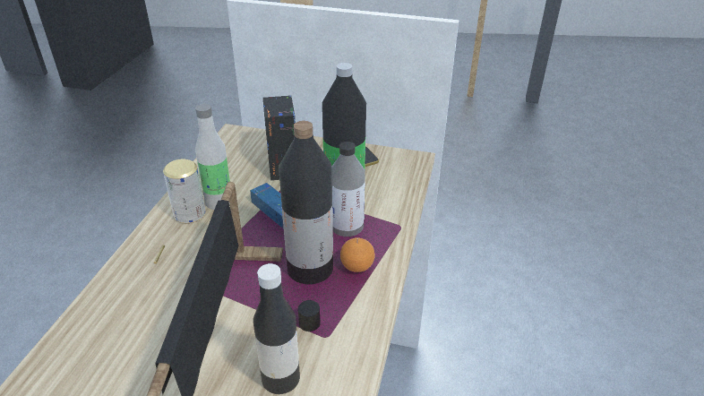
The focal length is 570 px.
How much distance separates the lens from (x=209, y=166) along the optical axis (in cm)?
115.0

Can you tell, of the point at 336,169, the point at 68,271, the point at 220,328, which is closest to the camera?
the point at 220,328

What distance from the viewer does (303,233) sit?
971 mm

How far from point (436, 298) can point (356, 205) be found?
1.25m

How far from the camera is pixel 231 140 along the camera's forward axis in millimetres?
1445

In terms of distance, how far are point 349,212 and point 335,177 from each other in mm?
82

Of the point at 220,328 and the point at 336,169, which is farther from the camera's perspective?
the point at 336,169

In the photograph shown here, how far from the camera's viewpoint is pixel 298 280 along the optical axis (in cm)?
104.7

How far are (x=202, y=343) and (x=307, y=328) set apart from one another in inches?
7.64

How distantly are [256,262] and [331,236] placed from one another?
0.567 ft

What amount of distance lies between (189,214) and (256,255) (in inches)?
7.29

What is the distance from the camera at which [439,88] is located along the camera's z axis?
143.4 cm

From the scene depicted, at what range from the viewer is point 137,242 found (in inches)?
44.69

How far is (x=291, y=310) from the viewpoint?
79.9 cm

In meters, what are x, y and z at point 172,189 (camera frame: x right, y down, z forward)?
(-0.357, -0.017, 1.128)

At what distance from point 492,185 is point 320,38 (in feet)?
5.48

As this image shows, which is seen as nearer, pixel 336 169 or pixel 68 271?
pixel 336 169

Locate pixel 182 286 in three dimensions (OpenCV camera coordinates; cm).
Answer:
(-31.1, 16.2, 104.1)

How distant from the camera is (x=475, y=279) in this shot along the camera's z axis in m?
2.33

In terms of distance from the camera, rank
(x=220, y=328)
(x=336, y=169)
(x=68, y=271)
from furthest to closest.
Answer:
(x=68, y=271) → (x=336, y=169) → (x=220, y=328)

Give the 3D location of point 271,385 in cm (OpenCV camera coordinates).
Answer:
(-12.0, 28.2, 85.3)

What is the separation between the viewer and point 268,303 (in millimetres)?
762
